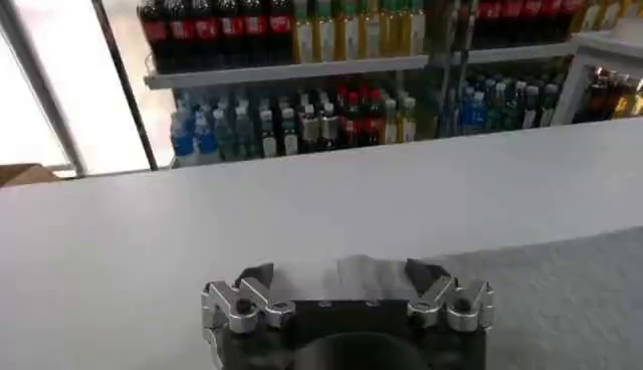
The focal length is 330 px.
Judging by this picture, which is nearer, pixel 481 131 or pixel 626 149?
pixel 626 149

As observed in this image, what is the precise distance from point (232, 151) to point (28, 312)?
97.6 cm

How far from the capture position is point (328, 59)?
1051 mm

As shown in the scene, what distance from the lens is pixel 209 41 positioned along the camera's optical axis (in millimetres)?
975

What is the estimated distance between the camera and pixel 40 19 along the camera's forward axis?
141.5 centimetres

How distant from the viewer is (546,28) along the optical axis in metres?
1.126

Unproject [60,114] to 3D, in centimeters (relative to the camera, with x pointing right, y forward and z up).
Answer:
(-127.9, 160.5, 36.7)

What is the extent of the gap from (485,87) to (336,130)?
58.9cm

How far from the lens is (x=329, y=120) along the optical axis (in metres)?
1.136

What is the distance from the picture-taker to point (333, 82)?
4.163ft

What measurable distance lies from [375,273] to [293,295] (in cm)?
5.6

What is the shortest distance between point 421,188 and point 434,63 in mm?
908

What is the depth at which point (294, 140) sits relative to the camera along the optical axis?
1.164 metres

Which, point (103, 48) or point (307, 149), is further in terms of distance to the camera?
point (103, 48)

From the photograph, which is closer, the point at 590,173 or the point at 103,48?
the point at 590,173

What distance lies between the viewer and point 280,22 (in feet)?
3.217

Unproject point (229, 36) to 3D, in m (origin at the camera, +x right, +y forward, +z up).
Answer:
(-0.275, 0.974, 0.450)
